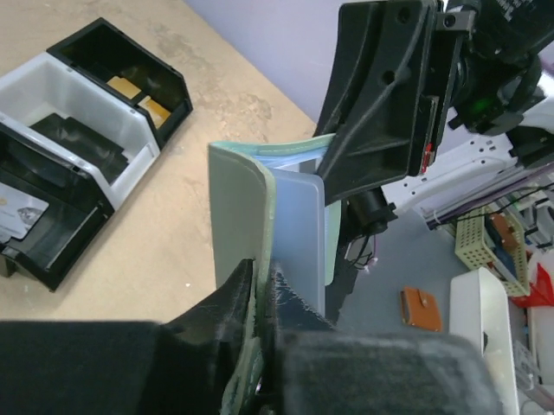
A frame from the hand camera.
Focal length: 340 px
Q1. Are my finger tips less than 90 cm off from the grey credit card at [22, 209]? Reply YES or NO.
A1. YES.

